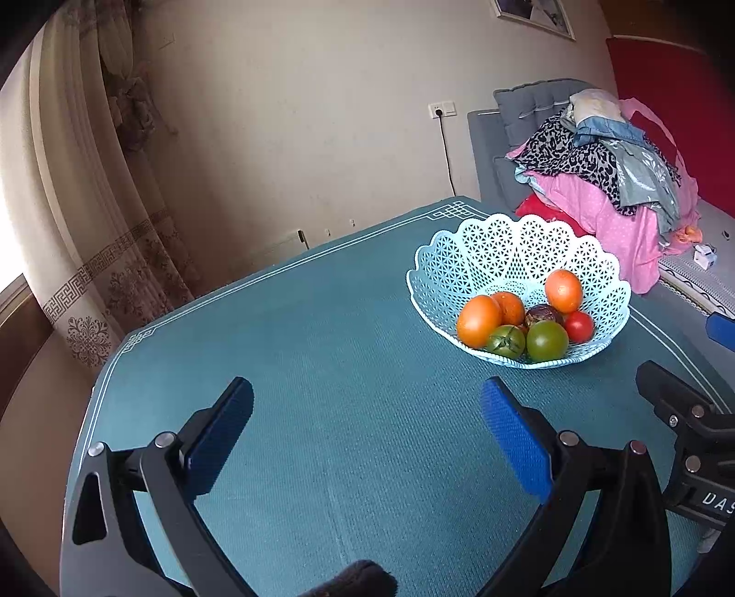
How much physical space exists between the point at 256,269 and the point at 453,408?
1.40 m

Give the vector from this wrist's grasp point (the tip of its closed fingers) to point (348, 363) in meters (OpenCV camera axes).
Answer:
(-0.015, 0.025, 0.143)

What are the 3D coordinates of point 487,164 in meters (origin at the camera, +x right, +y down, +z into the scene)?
(0.721, -0.809, 1.408)

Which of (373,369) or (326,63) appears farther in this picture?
(326,63)

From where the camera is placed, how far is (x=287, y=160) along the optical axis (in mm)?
1212

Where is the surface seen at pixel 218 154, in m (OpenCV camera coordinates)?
(-0.691, -0.702, 1.081)

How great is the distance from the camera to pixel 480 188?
155.7 cm

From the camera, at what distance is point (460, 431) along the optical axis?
18.8cm

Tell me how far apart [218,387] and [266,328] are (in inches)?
4.02

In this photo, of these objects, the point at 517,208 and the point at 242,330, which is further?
the point at 517,208

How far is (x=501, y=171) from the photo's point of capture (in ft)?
4.42

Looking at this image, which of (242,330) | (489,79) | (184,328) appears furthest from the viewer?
(489,79)

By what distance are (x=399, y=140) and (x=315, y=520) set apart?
61.71 inches

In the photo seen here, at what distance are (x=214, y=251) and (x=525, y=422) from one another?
1.51 metres

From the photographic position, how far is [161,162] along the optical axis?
0.98 m

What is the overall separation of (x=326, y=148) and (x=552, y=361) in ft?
4.55

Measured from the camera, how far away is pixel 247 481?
18.7cm

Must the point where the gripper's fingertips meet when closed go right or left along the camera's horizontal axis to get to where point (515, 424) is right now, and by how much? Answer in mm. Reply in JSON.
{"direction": "right", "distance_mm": 51}

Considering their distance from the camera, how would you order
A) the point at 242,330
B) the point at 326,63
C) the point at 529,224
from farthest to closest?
the point at 326,63 → the point at 242,330 → the point at 529,224

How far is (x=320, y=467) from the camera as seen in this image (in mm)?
191

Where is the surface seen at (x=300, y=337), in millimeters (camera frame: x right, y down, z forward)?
(-74, 41, 320)

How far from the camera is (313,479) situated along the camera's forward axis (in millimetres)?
183

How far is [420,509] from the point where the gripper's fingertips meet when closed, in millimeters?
111

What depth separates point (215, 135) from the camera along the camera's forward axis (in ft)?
3.38

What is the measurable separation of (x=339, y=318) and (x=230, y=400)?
9.55 inches

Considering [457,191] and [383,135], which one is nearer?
[383,135]

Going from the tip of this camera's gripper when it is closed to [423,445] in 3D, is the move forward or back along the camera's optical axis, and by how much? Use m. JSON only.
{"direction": "forward", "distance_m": 0.058}
